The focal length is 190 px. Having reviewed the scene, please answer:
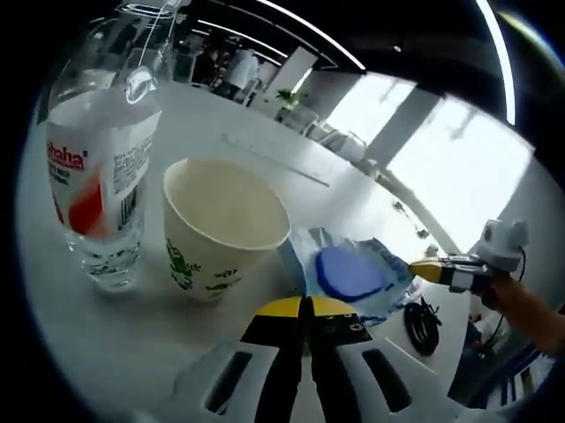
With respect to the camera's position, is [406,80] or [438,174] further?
[406,80]

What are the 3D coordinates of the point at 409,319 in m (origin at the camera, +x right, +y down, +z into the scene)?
(0.179, 0.168, 0.234)

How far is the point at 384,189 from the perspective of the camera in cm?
135.3

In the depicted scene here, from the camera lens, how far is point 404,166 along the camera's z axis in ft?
7.84

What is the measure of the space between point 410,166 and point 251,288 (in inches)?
111.94

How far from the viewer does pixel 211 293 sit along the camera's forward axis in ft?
0.33

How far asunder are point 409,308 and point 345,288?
0.644ft

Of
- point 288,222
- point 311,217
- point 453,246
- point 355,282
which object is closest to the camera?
point 288,222

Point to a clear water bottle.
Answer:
(99, 167)

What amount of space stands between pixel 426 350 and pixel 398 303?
106 mm

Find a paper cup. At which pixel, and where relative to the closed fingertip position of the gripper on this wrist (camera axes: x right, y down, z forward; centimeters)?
(221, 225), offset (-5.2, -4.5, -0.2)

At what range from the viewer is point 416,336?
205 mm

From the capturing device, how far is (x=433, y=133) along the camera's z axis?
6.688 feet

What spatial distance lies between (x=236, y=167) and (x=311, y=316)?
0.325 ft

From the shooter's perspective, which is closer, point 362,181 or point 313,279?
point 313,279

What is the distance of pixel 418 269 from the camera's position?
21.4cm

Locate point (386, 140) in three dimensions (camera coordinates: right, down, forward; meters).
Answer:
(1.449, -1.279, 2.718)

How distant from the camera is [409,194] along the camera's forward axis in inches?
88.36

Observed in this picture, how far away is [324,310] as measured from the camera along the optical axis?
89 millimetres
